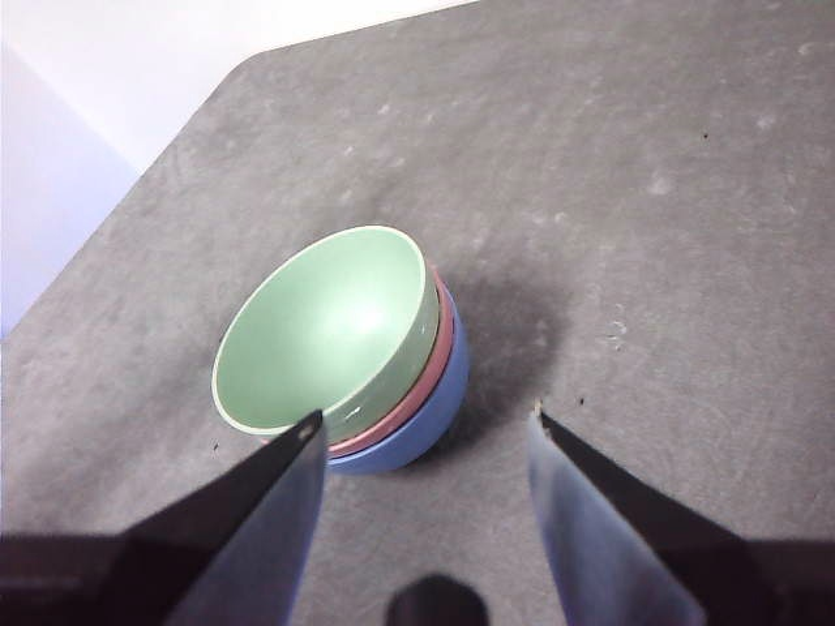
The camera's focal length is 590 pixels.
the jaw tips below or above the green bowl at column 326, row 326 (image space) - below
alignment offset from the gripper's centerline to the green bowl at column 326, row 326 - left by 7 centimetres, then down by 9 centimetres
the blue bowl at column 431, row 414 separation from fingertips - 21 centimetres
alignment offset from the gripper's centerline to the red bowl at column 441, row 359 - right by 1 centimetre, then down by 7 centimetres
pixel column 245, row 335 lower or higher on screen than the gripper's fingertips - higher
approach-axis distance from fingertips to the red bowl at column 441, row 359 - 19 centimetres
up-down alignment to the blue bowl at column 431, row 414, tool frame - down by 11 centimetres
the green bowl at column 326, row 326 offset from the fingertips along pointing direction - 28 centimetres
